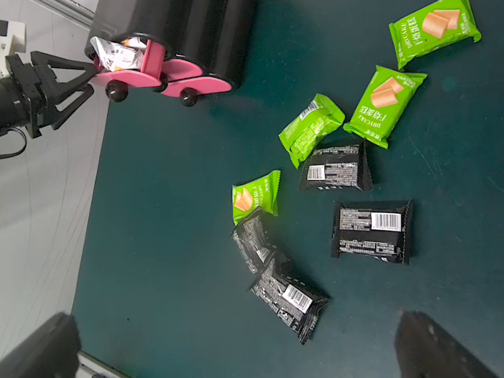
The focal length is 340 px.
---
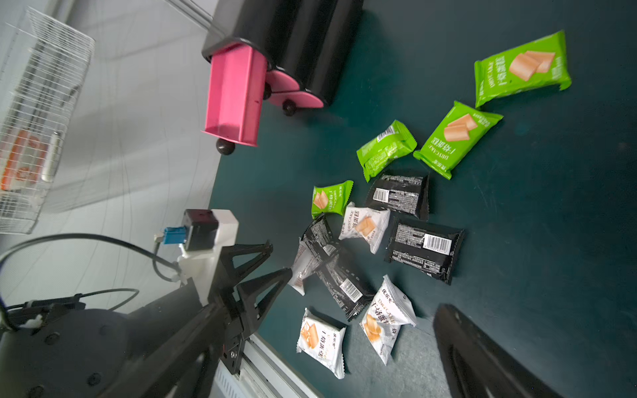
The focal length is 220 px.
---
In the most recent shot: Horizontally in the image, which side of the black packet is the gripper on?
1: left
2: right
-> 1
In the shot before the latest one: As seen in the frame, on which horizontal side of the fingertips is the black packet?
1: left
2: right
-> 2
